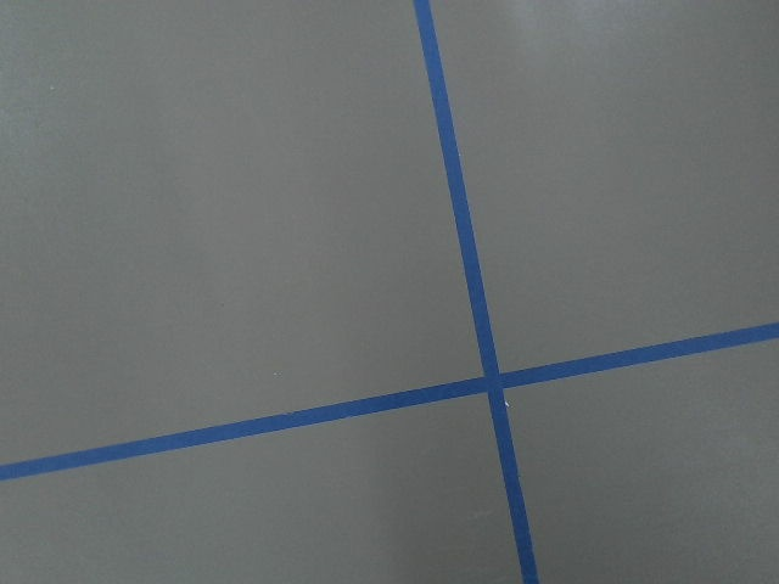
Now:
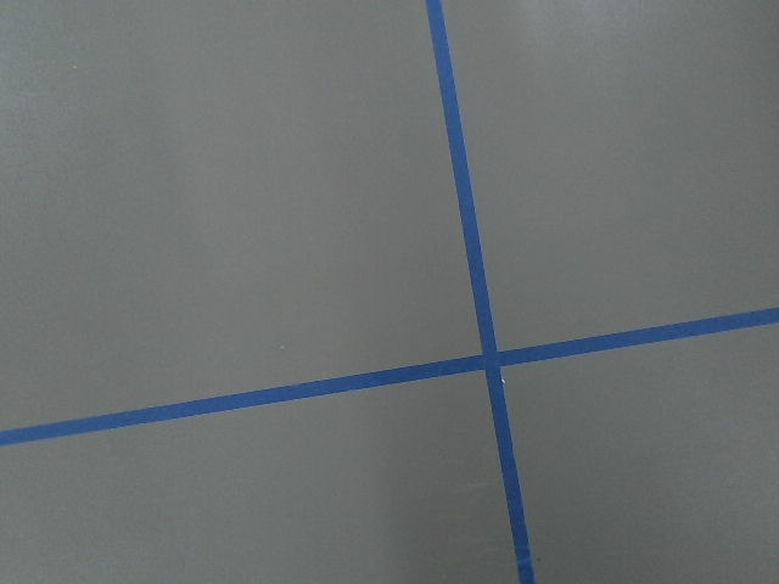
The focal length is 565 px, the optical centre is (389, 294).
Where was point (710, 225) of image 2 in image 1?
[716, 237]
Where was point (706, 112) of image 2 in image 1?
[708, 120]
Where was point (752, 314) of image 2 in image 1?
[762, 328]
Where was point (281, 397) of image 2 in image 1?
[275, 426]
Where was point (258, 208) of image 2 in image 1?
[247, 230]
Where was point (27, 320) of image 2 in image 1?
[7, 352]
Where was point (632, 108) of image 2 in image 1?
[632, 118]
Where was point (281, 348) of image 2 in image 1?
[274, 375]
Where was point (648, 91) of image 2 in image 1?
[648, 100]
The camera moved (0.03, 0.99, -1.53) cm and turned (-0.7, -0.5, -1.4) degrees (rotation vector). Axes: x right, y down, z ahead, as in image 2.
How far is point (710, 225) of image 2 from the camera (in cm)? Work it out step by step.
Match in image 1: (716, 237)
Lens distortion: small
Corrected for the turn = (716, 237) rotated by (0.7, 0.5, 1.4) degrees = (724, 238)
Shift in x = 724 - 710 = 14 px
Pixels from centre = 724 - 389 = 335 px
Depth = (focal length × move right - pixels from centre × move ahead) / shift = (565 × 0.03 - 335 × (-1.53)) / 14 = (16.95 - (-512.55)) / 14 = 529.5 / 14 = 37.8 cm
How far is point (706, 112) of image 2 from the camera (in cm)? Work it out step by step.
Match in image 1: (708, 120)
Lens distortion: small
Corrected for the turn = (708, 120) rotated by (0.7, 0.5, 1.4) degrees = (720, 120)
Shift in x = 720 - 706 = 14 px
Pixels from centre = 720 - 389 = 331 px
Depth = (focal length × move right - pixels from centre × move ahead) / shift = (565 × 0.03 - 331 × (-1.53)) / 14 = (16.95 - (-506.43)) / 14 = 523.38 / 14 = 37.4 cm
